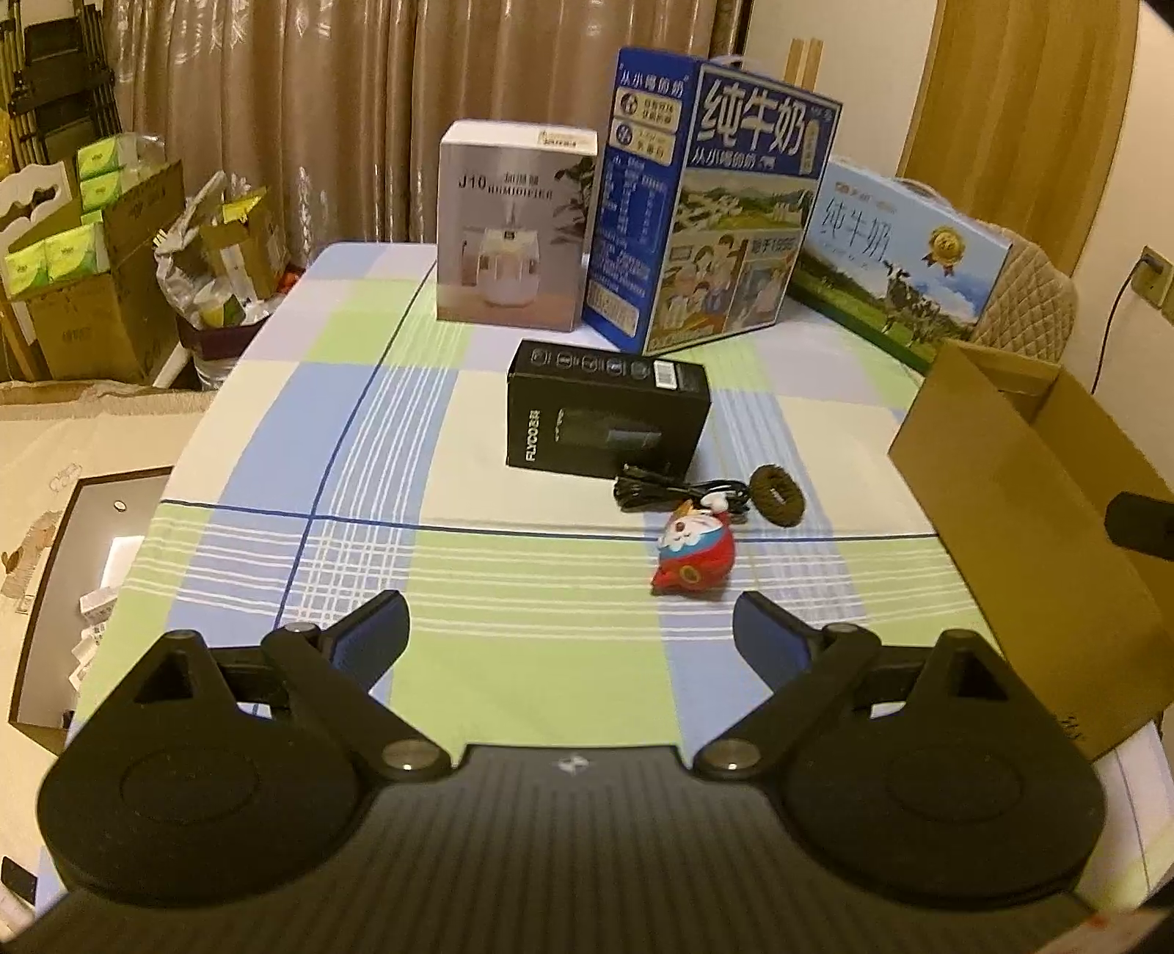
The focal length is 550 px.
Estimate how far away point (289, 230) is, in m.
1.343
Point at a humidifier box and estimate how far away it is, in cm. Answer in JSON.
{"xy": [515, 183], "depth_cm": 41.4}
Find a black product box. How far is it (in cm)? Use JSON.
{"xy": [588, 412], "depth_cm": 34.3}
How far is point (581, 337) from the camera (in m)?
0.516
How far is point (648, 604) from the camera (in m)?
0.312
